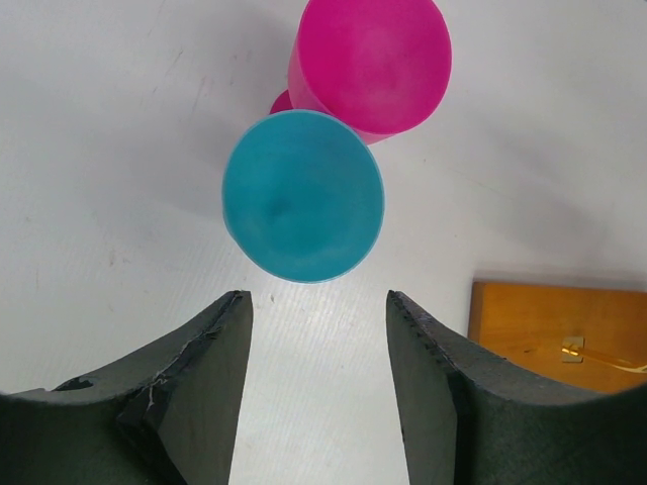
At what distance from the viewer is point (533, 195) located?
445mm

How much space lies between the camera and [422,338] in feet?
0.322

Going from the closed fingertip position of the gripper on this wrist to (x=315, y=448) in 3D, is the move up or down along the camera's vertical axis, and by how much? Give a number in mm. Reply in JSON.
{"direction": "down", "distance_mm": 168}

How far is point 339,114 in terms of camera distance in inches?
8.63

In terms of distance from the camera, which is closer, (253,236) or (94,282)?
(253,236)

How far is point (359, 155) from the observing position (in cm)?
23.1

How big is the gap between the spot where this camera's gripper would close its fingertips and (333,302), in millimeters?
254

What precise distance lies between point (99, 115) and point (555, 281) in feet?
1.497

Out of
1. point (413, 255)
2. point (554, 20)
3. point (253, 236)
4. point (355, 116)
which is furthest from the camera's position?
point (554, 20)

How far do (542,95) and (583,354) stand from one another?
0.265m

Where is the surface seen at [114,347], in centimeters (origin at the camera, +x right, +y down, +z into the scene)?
(-17.3, 8.7, 36.0)

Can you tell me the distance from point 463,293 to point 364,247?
232 millimetres

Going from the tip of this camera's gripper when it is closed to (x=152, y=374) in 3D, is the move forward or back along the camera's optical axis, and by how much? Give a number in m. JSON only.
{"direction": "back", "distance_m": 0.072}

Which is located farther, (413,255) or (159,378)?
(413,255)

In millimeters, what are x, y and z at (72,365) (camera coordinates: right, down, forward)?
(-205, 100, 353)

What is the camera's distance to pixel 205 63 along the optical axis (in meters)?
0.375

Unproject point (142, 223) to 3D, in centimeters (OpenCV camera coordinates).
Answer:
(-15.1, -1.5, 36.4)

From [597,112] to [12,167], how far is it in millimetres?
556

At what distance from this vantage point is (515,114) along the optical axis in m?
0.441

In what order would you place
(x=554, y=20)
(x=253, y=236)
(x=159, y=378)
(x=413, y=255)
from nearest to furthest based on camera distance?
(x=159, y=378)
(x=253, y=236)
(x=413, y=255)
(x=554, y=20)

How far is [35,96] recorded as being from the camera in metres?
0.346

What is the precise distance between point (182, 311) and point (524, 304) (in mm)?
318

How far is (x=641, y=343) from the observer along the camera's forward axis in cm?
45.0

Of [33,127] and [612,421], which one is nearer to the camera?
[612,421]

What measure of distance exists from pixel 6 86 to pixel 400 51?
31.2cm

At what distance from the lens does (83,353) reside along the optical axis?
35.5 cm

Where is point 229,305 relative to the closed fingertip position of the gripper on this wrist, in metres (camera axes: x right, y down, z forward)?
(-0.025, -0.002, -0.025)
